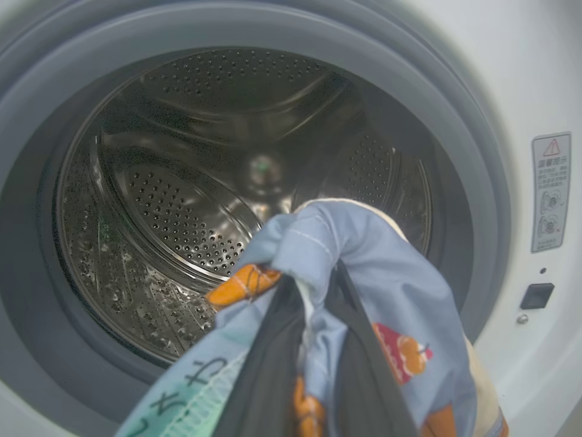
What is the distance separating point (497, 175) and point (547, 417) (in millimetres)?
237

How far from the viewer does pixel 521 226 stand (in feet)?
0.55

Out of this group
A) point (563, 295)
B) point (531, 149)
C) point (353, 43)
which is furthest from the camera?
point (563, 295)

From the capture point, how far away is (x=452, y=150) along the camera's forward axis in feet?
0.47

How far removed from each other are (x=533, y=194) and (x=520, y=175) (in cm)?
1.7

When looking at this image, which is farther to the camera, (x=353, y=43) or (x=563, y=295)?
(x=563, y=295)

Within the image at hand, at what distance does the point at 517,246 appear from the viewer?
0.568 feet

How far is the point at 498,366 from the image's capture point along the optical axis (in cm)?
21.7

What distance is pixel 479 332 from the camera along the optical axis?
200 mm

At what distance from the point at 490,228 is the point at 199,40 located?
173mm

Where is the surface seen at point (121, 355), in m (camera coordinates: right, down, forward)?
(-0.140, 0.114, 0.263)

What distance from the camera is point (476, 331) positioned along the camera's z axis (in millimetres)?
198

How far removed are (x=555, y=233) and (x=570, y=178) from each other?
0.122ft

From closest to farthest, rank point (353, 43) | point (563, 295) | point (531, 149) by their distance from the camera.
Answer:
point (353, 43)
point (531, 149)
point (563, 295)

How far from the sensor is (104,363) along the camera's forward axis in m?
0.24

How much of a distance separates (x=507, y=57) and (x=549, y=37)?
2.2 centimetres

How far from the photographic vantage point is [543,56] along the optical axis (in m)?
0.12

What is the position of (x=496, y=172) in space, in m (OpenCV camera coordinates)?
(0.110, -0.025, 0.148)

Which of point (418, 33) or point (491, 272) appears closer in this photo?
point (418, 33)

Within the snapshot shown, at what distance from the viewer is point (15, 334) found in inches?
7.11

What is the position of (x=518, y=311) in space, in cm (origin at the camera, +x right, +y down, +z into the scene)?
(16.2, 6.7, 19.6)

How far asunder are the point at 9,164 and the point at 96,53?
59 millimetres

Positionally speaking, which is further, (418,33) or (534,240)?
(534,240)
